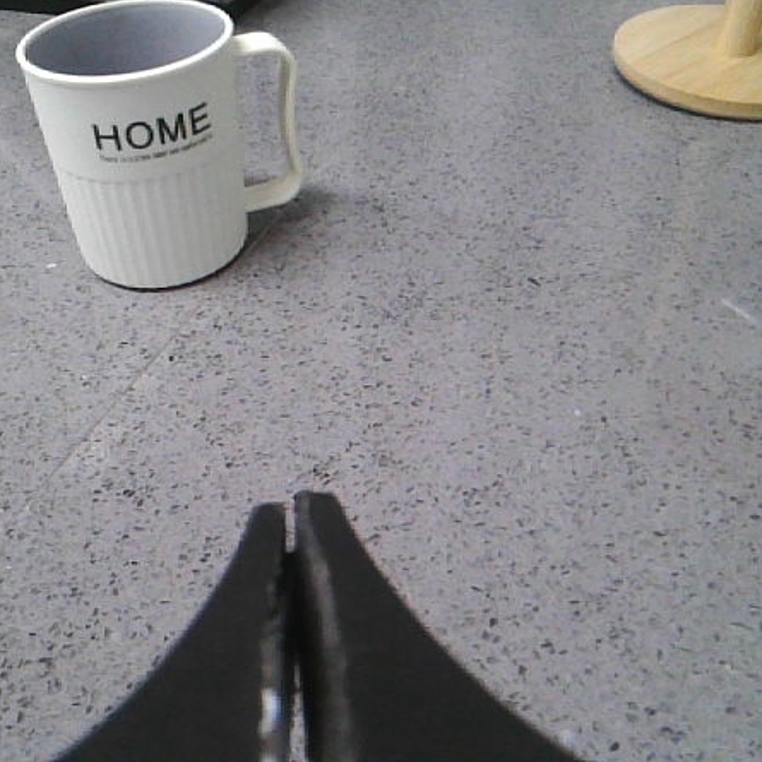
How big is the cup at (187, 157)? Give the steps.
Actual span ~ 11.1 cm
Edges: (136, 0), (223, 266)
Apparent span = sqrt((223 - 136)**2 + (266 - 0)**2) = 280 px
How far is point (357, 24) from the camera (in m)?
0.57
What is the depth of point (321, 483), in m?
0.27
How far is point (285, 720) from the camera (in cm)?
7.2
